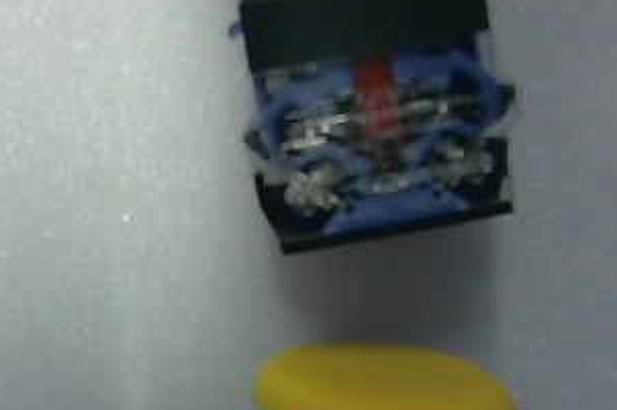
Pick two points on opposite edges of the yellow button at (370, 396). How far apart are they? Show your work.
Physical size: about 3.8 cm
Endpoints: (256, 386), (512, 409)
Size in pixels = sqrt((512 - 256)^2 + (409 - 386)^2) = 257 px
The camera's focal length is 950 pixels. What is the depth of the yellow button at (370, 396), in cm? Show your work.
Depth = focal length * physical size / size in pixels = 950 * 3.8 / 257 = 14.0 cm
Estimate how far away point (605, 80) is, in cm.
15.4
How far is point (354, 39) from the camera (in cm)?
12.4
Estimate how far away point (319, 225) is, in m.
0.13
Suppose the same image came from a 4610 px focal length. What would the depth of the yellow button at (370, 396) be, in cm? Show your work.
Depth = focal length * physical size / size in pixels = 4610 * 3.8 / 257 = 68.2 cm
